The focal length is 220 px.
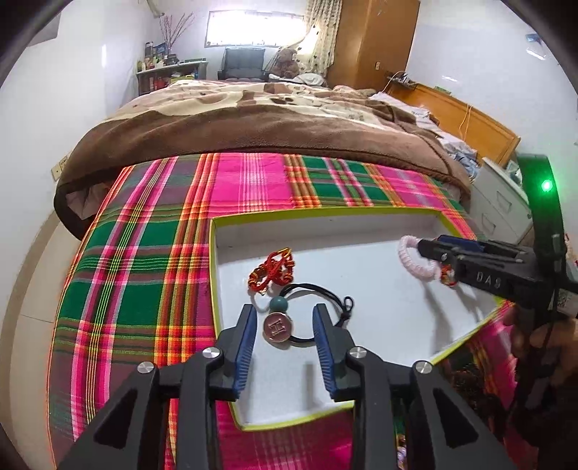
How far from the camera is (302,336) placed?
149 millimetres

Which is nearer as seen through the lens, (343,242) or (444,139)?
(343,242)

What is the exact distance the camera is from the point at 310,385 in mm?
126

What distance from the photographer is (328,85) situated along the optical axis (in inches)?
81.29

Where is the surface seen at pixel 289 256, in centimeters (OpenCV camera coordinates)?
(0.2, 0.3, 17.7)

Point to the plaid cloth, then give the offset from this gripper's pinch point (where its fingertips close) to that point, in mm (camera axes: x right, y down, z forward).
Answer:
(145,260), offset (-127, -28, 40)

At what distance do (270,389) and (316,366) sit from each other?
0.114ft

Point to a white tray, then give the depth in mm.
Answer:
[214,260], 150 mm

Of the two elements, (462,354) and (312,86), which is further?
(312,86)

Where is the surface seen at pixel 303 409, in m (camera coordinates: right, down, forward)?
(0.011, 0.098, 0.114)

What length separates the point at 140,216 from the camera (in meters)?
0.20

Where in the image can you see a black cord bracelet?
(325,295)

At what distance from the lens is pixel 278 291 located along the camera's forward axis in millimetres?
170

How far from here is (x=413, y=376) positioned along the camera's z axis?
6.2 cm

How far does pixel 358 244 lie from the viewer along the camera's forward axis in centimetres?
21.6

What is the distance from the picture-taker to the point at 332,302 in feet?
0.56

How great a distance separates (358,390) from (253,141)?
2.026ft

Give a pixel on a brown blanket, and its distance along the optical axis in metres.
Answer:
(253, 134), 0.563 metres

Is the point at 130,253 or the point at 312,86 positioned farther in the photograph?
the point at 312,86

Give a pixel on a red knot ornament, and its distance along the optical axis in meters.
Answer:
[273,271], 0.165 meters

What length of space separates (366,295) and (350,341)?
0.10 meters

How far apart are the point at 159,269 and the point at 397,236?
0.816 feet

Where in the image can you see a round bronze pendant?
(277,327)
